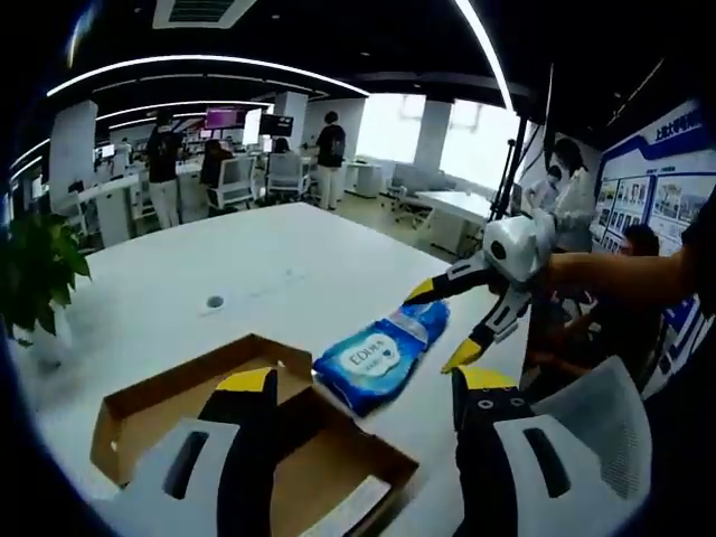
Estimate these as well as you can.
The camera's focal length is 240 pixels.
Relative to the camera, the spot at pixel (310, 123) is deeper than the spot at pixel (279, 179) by 2.92 m.
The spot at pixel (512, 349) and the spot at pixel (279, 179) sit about 3.42 m from each other.
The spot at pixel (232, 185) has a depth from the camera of 2.23 m.
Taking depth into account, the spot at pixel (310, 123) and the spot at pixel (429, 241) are 5.39 m apart.
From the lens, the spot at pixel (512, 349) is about 0.46 m away.
